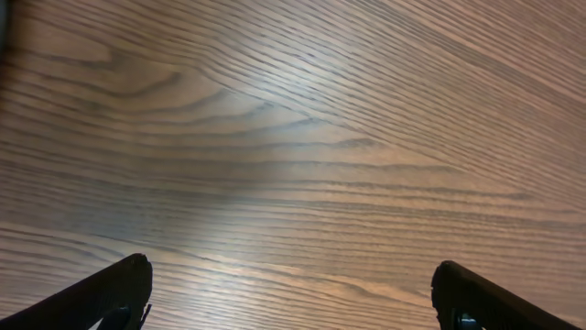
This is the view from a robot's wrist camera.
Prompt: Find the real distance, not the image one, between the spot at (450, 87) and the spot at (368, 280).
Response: 7.0 in

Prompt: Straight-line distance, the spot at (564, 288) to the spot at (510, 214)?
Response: 5.8 in

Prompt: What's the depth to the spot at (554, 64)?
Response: 10.0 in

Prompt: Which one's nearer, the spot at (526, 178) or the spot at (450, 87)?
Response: the spot at (450, 87)

